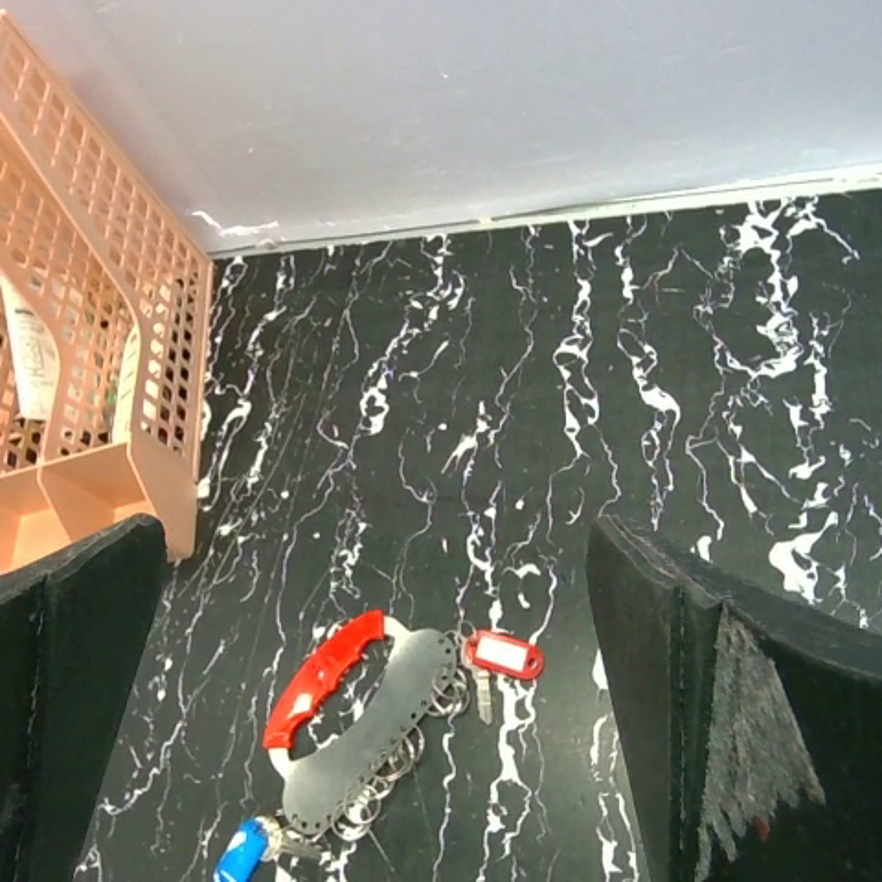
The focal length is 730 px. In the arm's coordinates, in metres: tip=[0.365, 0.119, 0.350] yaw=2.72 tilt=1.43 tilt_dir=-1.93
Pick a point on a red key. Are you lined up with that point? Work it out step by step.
Red key: at (495, 651)
Going straight down, the gripper lands at: (595, 749)
Gap right in the picture ≈ -0.053 m
Gap up in the picture ≈ 0.060 m
Picture right, in the arm's axes = (cos(yaw), sin(yaw)) = (cos(2.72), sin(2.72)) = (-0.912, 0.409)
Picture up, in the arm's axes = (-sin(yaw), cos(yaw)) = (-0.409, -0.912)
Move = gap right · picture right + gap up · picture up = -0.053 · (-0.912, 0.409) + 0.060 · (-0.409, -0.912) = (0.024, -0.076) m
New position = tip + move = (0.365, 0.119) + (0.024, -0.076) = (0.389, 0.043) m
Distance to move = √(0.024² + (-0.076)²) = 0.080 m
Lined up (within 0.02 m)? 0.080 ≥ 0.02, so no
